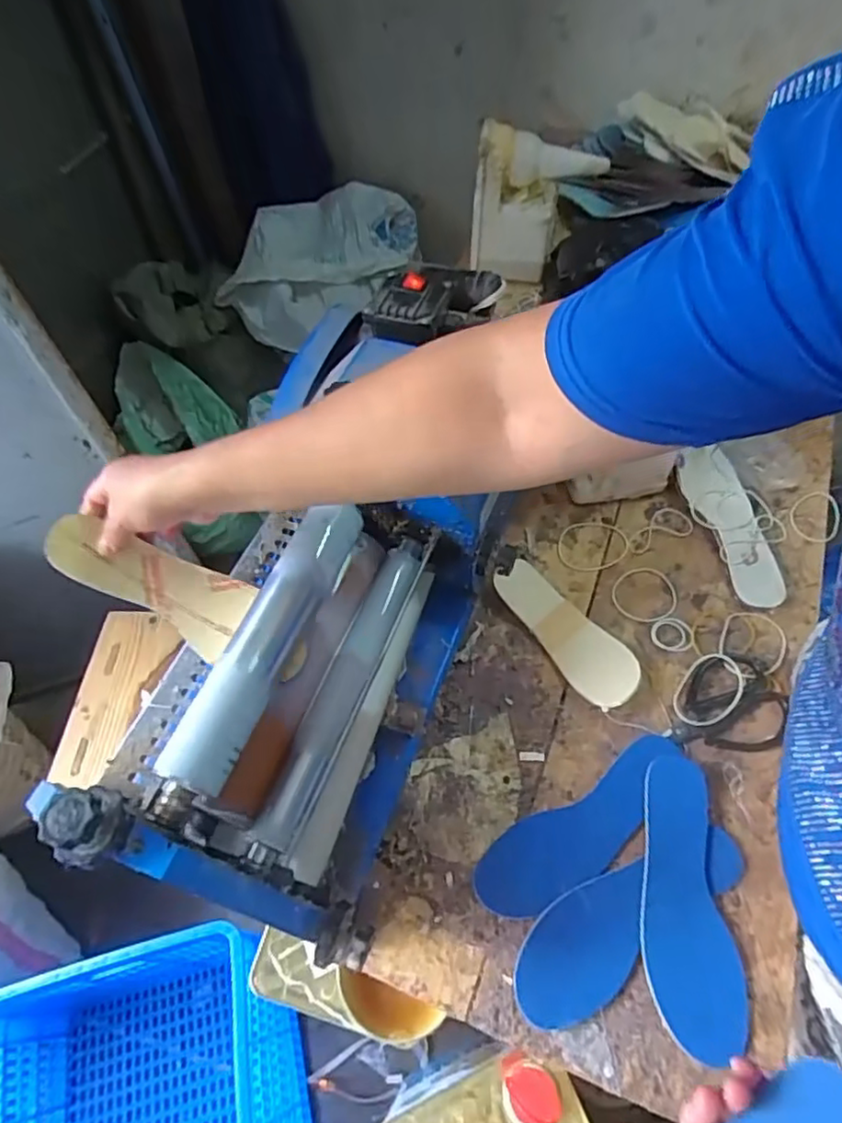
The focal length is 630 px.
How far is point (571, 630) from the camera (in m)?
0.658
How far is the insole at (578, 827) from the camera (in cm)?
57.1
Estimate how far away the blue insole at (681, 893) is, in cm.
53.1
